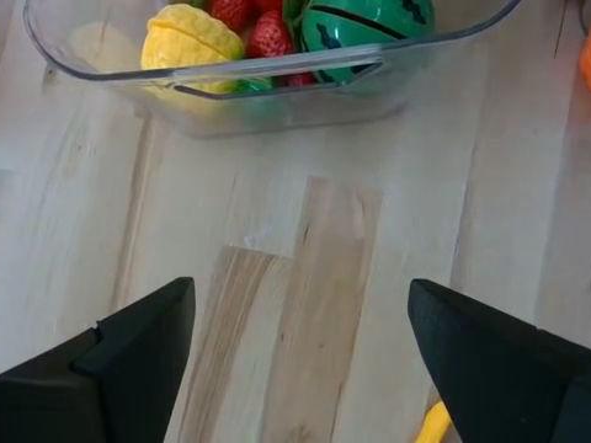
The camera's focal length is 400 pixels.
The z-distance from the camera to the spot at (177, 323) is 9 centimetres.
In this image, the depth of the spot at (470, 127) is roughly 23 centimetres.
The spot at (177, 323) and the spot at (69, 238) are 18 centimetres apart.
In the real scene, the spot at (470, 127) and the spot at (378, 84) are separated by 6 centimetres, point to point.
